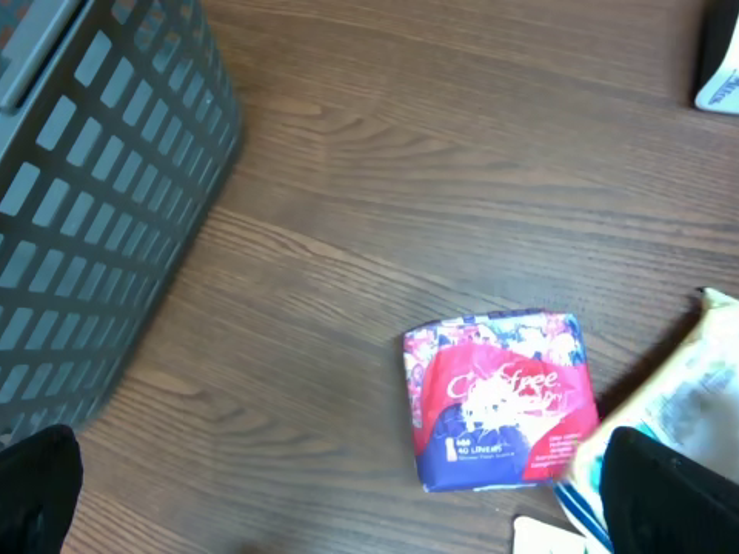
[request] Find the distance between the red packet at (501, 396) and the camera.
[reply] 36.1 centimeters.
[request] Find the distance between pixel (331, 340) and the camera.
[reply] 43.8 centimeters.
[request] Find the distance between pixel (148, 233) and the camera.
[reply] 35.3 centimeters.
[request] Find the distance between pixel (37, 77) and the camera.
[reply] 19.2 centimeters.
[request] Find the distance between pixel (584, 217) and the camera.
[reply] 43.8 centimeters.
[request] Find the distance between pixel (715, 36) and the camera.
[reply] 42.4 centimeters.
